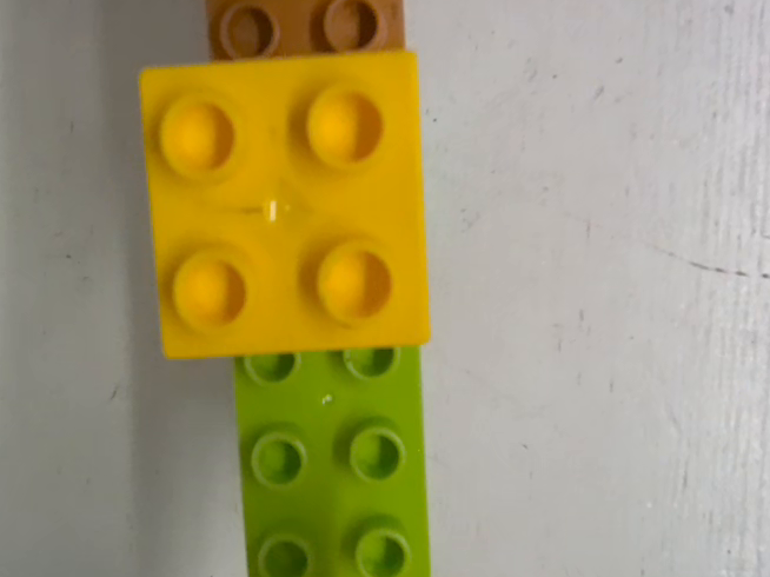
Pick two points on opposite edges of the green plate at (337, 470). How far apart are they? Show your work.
Actual size ≈ 2.6 cm
Opposite edges: (242, 473), (425, 464)
Size in the image = √((425 − 242)² + (473 − 464)²) = 183 px
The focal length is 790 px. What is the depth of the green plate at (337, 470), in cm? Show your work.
Distance = focal length × actual size ÷ size in the image = 790 × 2.6 ÷ 183 = 11.2 cm
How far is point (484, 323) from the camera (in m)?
0.187
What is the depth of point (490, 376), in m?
0.188
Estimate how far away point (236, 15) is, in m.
0.108
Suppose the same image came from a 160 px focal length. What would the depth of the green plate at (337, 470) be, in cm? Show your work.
Distance = focal length × actual size ÷ size in the image = 160 × 2.6 ÷ 183 = 2.3 cm
